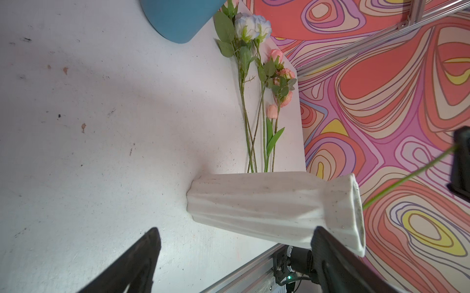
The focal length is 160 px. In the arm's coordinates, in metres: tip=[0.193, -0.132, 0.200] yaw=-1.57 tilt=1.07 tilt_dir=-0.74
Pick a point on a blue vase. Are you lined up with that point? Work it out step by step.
Blue vase: at (177, 17)
Spot straight below the gripper: (122, 208)
Offset right in the image ≈ 0.020 m
Offset up in the image ≈ 0.266 m
Image right, in the arm's axes = (cos(yaw), sin(yaw)) = (cos(-1.57), sin(-1.57)) = (0.001, -1.000)
Image up, in the arm's axes = (-sin(yaw), cos(yaw)) = (1.000, 0.001)
Move = offset right × image right + offset up × image up = 0.020 × (0.001, -1.000) + 0.266 × (1.000, 0.001) = (0.266, -0.020) m
Target = tip + move = (0.193, -0.132) + (0.266, -0.020) = (0.459, -0.152) m
Length of the move = √(0.266² + (-0.020)²) = 0.267 m
Lined up (within 0.02 m)? 0.267 ≥ 0.02, so no
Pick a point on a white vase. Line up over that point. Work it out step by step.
White vase: at (273, 206)
Spot straight below the gripper: (122, 208)
Offset right in the image ≈ 0.089 m
Offset up in the image ≈ 0.006 m
Image right, in the arm's axes = (cos(yaw), sin(yaw)) = (cos(-1.57), sin(-1.57)) = (0.001, -1.000)
Image up, in the arm's axes = (-sin(yaw), cos(yaw)) = (1.000, 0.001)
Move = offset right × image right + offset up × image up = 0.089 × (0.001, -1.000) + 0.006 × (1.000, 0.001) = (0.006, -0.089) m
Target = tip + move = (0.193, -0.132) + (0.006, -0.089) = (0.199, -0.221) m
Length of the move = √(0.006² + (-0.089)²) = 0.089 m
Lined up already (within 0.02 m)? 0.089 ≥ 0.02, so no
